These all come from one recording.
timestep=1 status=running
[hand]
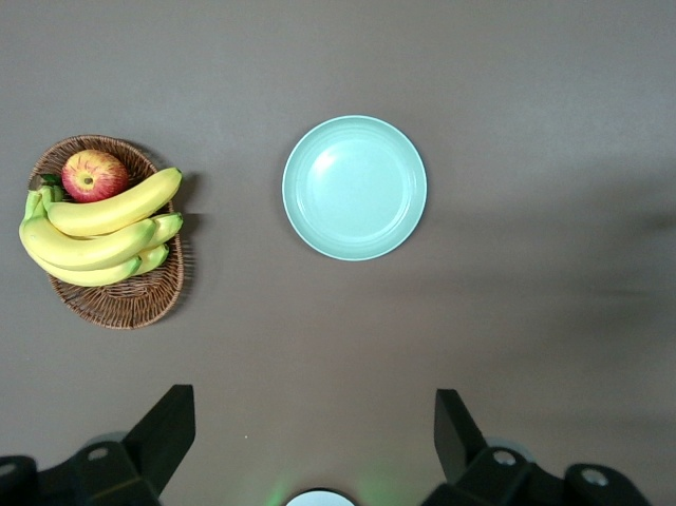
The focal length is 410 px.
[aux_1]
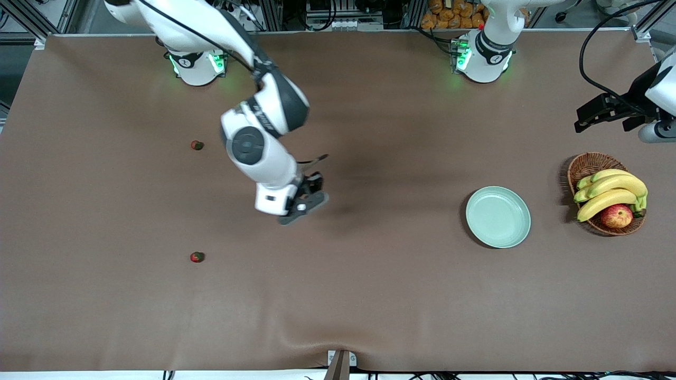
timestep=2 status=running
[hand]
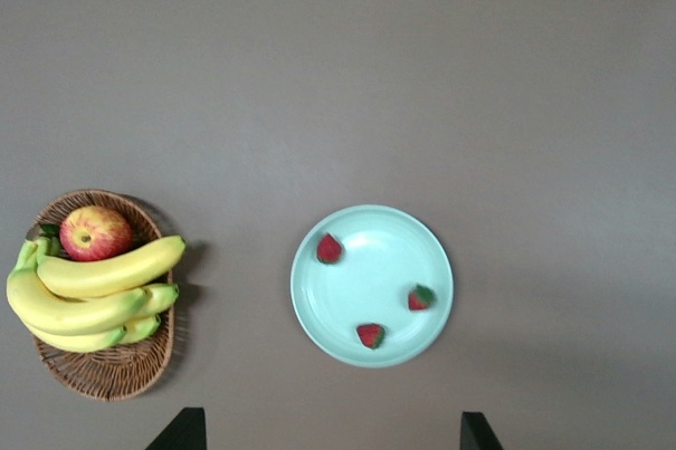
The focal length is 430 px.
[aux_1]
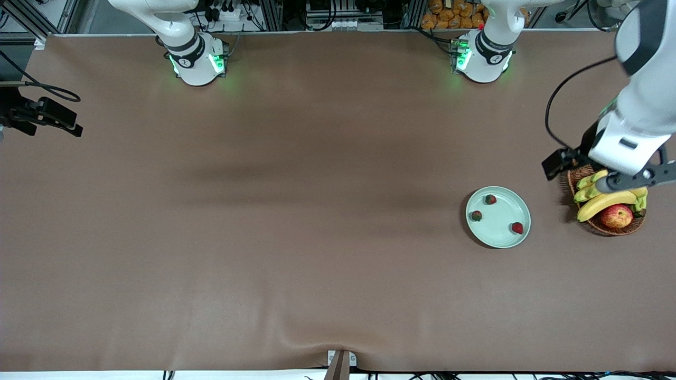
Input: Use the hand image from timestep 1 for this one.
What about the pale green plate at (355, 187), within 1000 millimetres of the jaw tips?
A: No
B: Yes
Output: B
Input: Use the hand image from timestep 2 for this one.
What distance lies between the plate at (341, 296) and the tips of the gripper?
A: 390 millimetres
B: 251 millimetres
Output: A
